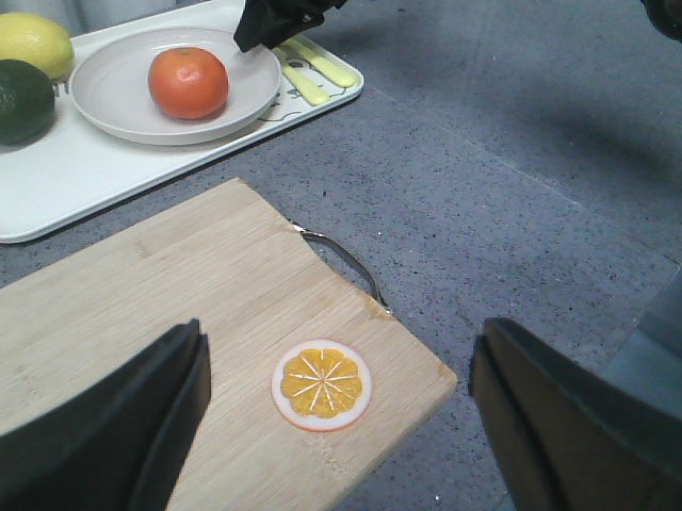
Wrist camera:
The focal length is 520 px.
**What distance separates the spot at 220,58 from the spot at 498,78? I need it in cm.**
31.3

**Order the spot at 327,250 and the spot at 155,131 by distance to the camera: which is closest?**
spot at 327,250

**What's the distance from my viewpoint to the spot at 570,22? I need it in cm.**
70.1

